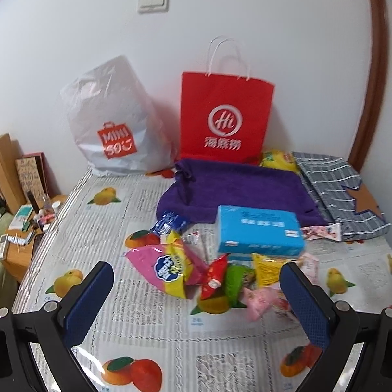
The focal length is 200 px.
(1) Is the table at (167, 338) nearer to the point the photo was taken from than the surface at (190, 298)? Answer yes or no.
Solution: yes
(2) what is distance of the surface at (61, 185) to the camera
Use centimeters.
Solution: 72.0 centimeters
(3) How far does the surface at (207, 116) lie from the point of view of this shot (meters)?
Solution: 0.479 meters
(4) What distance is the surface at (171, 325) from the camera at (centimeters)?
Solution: 23.4 centimeters
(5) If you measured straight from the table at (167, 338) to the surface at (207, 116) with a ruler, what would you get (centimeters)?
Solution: 47.7 centimeters
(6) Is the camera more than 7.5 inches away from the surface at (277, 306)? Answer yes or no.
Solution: yes
